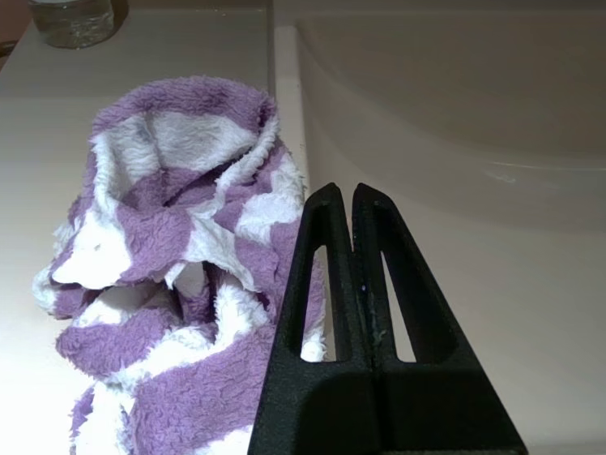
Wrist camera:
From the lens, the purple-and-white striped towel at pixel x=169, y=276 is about 17.2 cm away.
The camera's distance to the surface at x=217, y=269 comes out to 18.7 cm.
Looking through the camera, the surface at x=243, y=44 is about 49.2 cm away.
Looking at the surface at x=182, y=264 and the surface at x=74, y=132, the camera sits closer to the surface at x=182, y=264.
